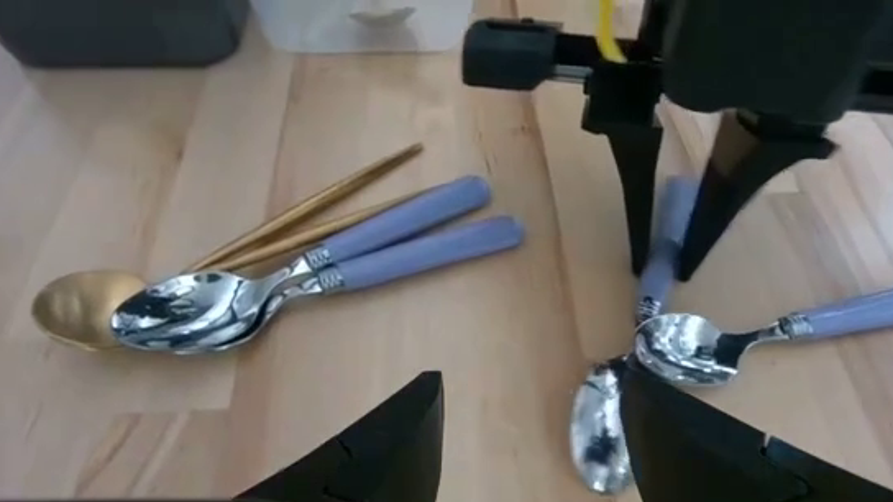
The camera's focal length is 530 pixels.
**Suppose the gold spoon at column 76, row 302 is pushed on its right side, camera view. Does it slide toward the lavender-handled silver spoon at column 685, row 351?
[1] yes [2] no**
2

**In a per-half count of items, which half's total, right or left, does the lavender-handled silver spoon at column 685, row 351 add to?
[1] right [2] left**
1

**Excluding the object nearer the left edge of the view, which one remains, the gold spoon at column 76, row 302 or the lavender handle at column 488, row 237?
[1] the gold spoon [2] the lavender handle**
2

